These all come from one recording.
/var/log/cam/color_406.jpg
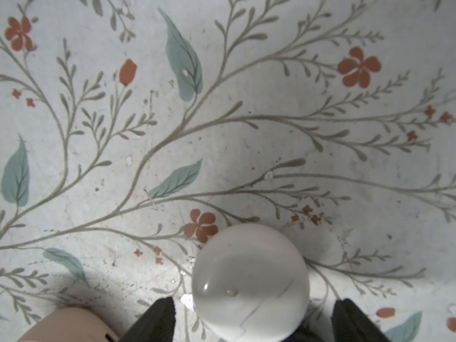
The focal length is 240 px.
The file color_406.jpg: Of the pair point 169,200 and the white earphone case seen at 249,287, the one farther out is point 169,200.
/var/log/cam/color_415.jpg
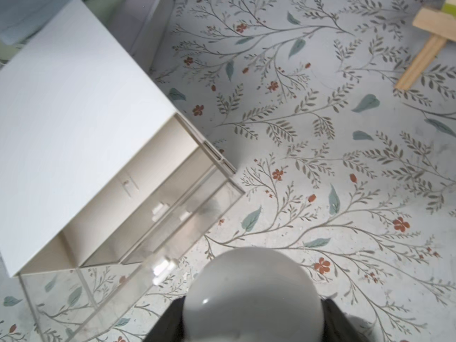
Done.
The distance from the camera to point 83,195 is 17 cm.
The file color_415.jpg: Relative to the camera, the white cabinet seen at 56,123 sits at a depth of 20 cm.
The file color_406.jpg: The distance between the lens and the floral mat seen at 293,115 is 10 cm.
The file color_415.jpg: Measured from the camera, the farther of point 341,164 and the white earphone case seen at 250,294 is point 341,164.
